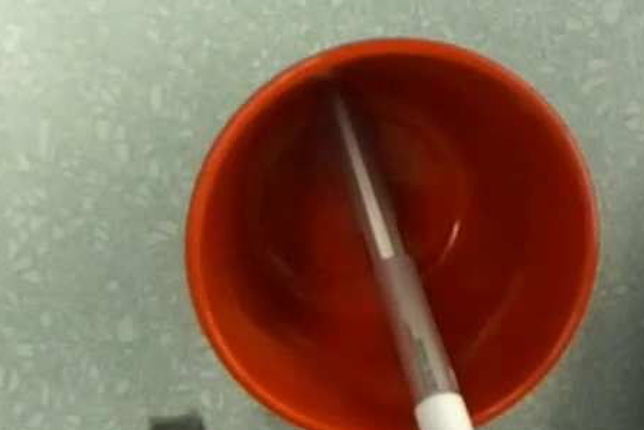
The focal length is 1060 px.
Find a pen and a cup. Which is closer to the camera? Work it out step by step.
Pen: at (440, 407), depth ≈ 22.8 cm
Cup: at (473, 145), depth ≈ 27.0 cm
Compare the depths: 22.8 < 27.0
Answer: pen
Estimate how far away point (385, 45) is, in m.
0.22
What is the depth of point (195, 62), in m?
0.30
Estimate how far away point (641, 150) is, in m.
0.31
